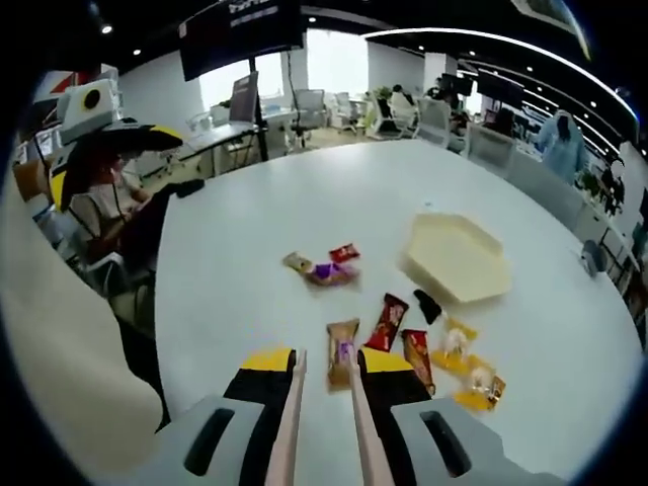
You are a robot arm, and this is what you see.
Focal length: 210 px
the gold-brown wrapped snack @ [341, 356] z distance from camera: 8.1 in
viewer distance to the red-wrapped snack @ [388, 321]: 9.5 in
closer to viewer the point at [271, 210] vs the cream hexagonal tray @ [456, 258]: the cream hexagonal tray @ [456, 258]
